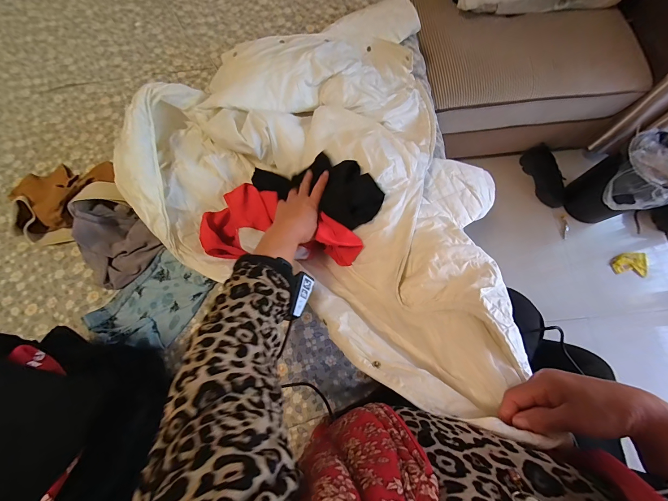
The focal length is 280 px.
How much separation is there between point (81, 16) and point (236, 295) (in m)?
1.00

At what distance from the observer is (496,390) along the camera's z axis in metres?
0.34

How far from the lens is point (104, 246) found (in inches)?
21.95

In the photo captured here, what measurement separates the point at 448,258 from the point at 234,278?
0.31m

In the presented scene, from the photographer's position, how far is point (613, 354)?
4.001 feet

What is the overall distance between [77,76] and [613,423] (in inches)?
46.25

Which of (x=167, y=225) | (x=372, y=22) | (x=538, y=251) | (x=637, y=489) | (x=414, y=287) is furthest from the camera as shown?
(x=538, y=251)

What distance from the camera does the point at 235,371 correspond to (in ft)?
0.80

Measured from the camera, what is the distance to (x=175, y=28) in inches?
29.93

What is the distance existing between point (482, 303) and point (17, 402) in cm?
57.4

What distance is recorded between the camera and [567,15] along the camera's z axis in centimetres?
92.0

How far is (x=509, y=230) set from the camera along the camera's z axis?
1232 millimetres

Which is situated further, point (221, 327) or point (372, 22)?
point (372, 22)

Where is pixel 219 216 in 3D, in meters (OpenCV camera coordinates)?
(-0.224, -0.067, 0.554)

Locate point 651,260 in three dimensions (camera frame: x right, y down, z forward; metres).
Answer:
(1.287, 0.039, 1.151)

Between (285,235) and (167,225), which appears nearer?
(285,235)

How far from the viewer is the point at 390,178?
1.685ft

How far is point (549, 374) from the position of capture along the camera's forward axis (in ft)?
0.98

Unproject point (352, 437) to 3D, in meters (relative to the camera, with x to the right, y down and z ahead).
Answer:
(0.015, 0.159, 0.242)

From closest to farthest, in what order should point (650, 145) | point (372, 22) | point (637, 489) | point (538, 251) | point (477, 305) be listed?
point (637, 489)
point (477, 305)
point (372, 22)
point (650, 145)
point (538, 251)

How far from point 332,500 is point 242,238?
0.42 meters

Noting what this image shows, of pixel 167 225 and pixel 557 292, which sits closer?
pixel 167 225

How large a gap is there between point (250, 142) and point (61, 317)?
494 millimetres
